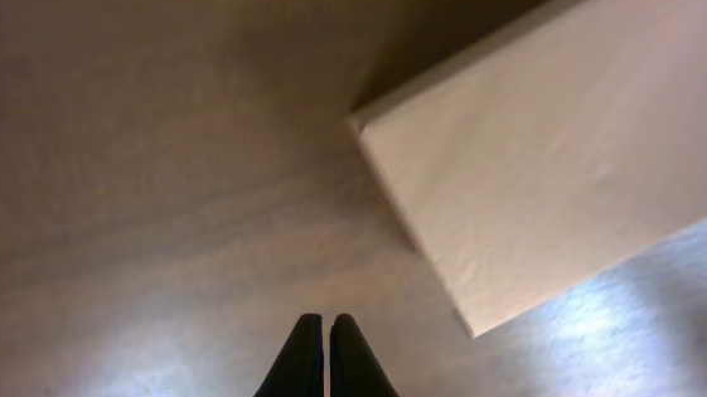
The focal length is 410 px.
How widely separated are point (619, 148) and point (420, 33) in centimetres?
15.3

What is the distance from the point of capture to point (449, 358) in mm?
362

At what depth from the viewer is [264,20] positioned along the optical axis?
0.940 ft

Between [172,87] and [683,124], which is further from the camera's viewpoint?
[172,87]

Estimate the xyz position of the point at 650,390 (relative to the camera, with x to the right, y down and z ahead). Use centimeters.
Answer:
(27.2, 17.6, 38.8)

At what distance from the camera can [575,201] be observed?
224mm

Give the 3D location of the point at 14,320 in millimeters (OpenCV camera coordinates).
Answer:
(-277, 100, 321)

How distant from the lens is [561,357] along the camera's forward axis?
37.1 cm

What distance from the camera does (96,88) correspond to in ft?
0.942

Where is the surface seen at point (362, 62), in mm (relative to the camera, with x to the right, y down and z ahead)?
(6, -100, 299)

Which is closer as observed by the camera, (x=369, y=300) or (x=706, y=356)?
(x=369, y=300)

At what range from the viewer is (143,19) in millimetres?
279

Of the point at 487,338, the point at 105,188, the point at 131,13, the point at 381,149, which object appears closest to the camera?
the point at 381,149

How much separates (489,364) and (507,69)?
26.8 cm

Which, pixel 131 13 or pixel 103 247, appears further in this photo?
pixel 103 247

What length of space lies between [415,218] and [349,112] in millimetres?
120

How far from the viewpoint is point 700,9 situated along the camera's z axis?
0.207 m

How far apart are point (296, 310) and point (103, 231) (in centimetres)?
16.5

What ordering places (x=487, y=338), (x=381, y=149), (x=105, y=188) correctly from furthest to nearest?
(x=487, y=338), (x=105, y=188), (x=381, y=149)

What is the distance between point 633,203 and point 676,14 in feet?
0.317

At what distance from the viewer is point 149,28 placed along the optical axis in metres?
0.281

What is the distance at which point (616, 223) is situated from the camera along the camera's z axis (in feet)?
0.749

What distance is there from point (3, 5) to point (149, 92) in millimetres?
113
